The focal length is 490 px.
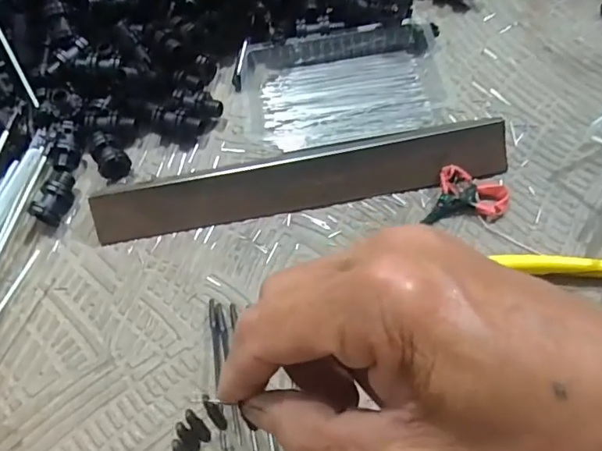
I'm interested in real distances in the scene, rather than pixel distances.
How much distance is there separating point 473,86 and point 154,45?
249 mm

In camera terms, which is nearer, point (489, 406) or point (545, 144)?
point (489, 406)

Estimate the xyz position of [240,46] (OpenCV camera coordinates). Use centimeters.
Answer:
(-5.1, -14.9, 40.7)

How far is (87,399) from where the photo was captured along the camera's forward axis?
28.8 cm

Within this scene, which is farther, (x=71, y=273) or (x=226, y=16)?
(x=226, y=16)

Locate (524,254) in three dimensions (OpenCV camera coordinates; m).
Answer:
(0.137, 0.018, 0.311)

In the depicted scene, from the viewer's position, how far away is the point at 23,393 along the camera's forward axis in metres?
0.292

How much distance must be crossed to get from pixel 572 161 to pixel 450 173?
0.289 feet

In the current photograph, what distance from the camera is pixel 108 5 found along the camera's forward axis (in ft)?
1.258

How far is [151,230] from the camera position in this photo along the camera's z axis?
1.101 feet

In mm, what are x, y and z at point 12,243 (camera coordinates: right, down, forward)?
(-208, 13, 345)

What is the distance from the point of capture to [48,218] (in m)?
0.339

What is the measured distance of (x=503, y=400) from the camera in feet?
0.357

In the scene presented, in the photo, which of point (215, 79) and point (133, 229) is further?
point (215, 79)

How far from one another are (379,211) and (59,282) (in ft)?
0.731

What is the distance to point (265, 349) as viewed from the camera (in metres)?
0.131

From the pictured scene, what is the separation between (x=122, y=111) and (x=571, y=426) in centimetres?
35.6

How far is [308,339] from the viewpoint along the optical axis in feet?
0.401

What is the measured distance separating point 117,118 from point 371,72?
0.201 meters

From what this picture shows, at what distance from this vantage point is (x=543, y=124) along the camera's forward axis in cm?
36.5

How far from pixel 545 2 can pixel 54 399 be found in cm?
47.9

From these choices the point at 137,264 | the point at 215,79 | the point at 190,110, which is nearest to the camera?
the point at 137,264

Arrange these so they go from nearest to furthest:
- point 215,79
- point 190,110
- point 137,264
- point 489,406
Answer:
point 489,406 → point 137,264 → point 190,110 → point 215,79
